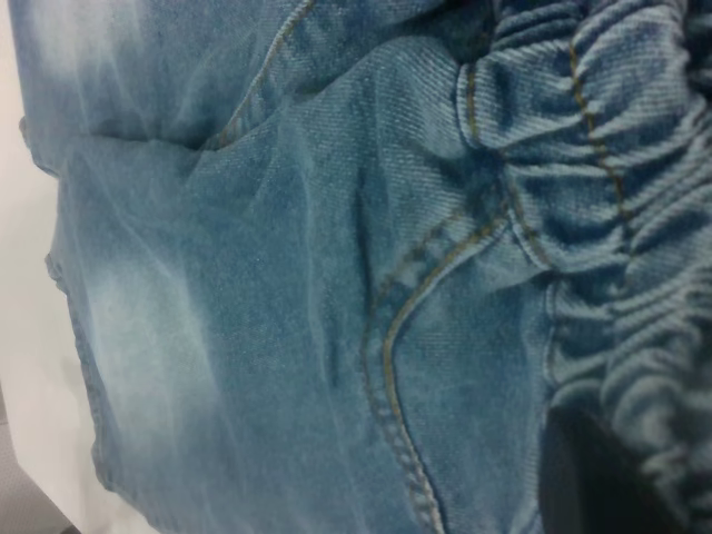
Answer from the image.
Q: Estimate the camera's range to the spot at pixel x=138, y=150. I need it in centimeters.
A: 30.8 centimeters.
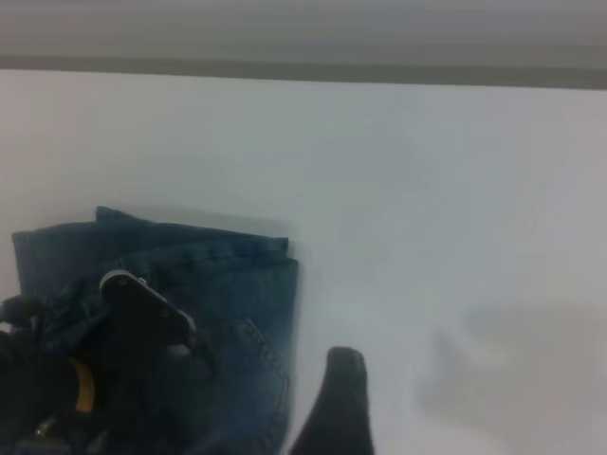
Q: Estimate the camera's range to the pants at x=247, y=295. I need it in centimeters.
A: 52.3 centimeters.
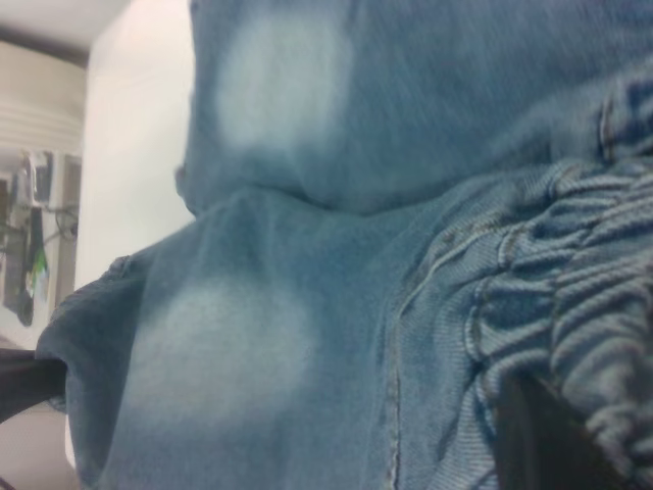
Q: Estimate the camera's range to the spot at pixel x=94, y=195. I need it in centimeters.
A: 86.0 centimeters.
